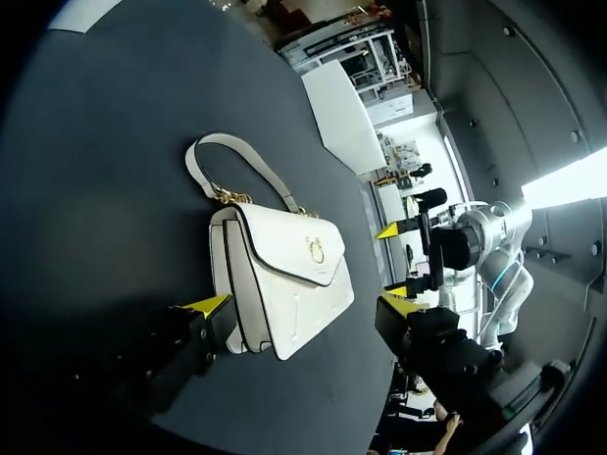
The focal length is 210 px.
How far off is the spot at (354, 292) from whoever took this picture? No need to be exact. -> 48 cm
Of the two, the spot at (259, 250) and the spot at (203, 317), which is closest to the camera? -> The spot at (203, 317)
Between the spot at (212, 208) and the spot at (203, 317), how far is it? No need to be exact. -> 14 cm
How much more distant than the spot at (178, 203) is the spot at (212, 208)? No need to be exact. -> 3 cm
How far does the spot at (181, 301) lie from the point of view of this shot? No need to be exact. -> 14 cm
